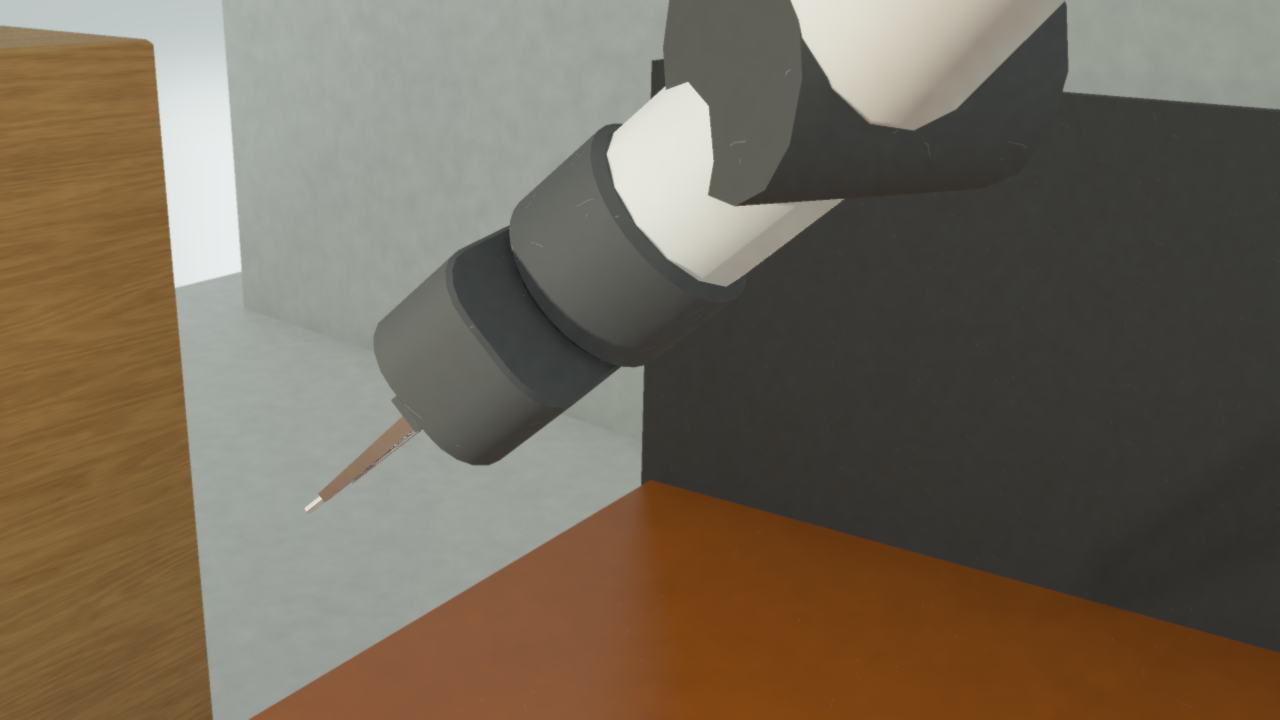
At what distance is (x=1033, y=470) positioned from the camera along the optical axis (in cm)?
118.3

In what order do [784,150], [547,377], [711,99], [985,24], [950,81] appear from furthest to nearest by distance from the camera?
[547,377], [711,99], [784,150], [950,81], [985,24]

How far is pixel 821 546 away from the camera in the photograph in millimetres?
1277

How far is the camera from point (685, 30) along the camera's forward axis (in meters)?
0.36

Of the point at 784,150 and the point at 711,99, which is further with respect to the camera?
the point at 711,99

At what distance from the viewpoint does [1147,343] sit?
43.35 inches

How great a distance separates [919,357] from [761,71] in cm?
91.8

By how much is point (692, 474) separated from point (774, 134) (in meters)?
1.08

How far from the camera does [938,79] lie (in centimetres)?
29.9

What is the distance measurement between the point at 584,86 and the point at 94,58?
111.85 inches

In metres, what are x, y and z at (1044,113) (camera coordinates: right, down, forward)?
(0.107, -0.065, 0.350)

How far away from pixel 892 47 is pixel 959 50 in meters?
0.01

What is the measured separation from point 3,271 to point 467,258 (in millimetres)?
810

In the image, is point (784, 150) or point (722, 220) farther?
point (722, 220)

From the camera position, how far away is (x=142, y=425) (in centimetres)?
119.3

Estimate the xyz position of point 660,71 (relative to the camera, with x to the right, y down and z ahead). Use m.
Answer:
(0.020, -0.281, 1.291)

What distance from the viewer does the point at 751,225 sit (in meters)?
0.37

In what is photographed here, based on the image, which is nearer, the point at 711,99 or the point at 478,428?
the point at 711,99

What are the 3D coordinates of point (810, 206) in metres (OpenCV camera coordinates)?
(0.047, -0.042, 0.366)

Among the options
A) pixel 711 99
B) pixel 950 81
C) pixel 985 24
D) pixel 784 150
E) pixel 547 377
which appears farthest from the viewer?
pixel 547 377

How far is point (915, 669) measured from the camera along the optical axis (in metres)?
1.07

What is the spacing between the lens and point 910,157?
34.3cm

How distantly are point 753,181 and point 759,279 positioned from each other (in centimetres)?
95.4
